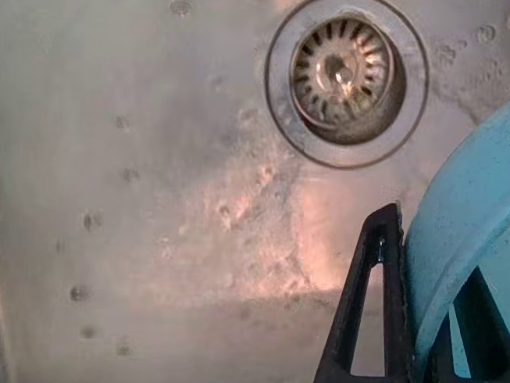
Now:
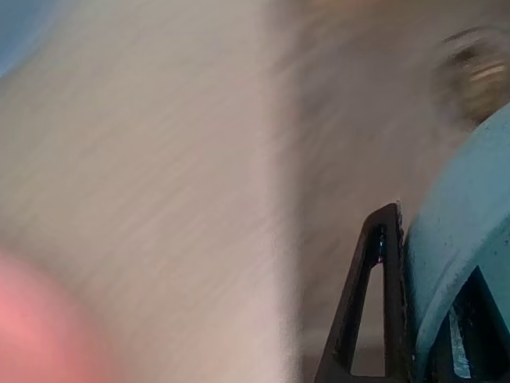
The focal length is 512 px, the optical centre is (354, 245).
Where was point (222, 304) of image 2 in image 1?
out of view
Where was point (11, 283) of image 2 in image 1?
out of view
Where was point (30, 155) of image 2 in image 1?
out of view
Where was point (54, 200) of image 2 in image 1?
out of view
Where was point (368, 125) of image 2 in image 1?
[175, 149]
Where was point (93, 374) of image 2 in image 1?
out of view
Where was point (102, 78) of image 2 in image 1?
out of view
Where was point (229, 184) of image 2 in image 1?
out of view
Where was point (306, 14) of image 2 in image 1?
out of view
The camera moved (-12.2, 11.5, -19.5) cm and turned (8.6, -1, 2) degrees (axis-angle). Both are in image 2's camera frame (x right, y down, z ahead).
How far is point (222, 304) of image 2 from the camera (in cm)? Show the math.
In image 1: out of view, so can't triangulate
Depth by eye: about 30.0 cm
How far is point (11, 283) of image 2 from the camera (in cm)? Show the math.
In image 1: out of view, so can't triangulate
Depth by eye: about 24.6 cm
